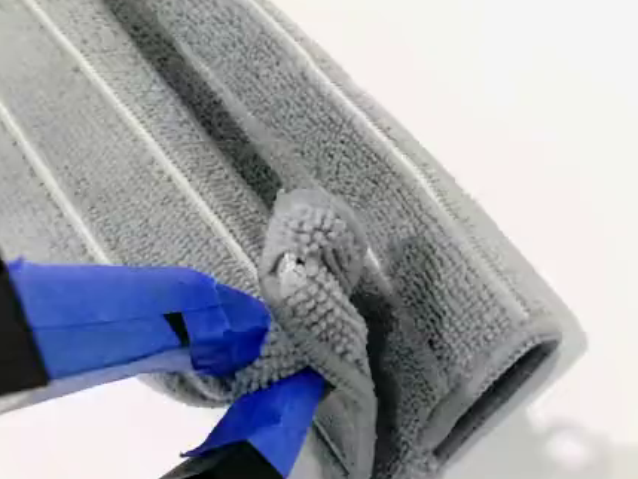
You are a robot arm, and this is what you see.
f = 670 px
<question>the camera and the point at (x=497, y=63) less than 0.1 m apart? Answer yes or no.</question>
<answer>no</answer>
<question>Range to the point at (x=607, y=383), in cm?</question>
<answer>Somewhere near 14.6 cm.</answer>
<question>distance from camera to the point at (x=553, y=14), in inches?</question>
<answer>5.7 in or so.</answer>
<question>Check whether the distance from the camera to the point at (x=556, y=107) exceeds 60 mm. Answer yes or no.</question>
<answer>yes</answer>
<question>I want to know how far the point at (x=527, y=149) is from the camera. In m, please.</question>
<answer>The camera is 0.152 m from the point at (x=527, y=149).</answer>
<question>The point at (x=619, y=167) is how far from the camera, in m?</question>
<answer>About 0.140 m from the camera.</answer>
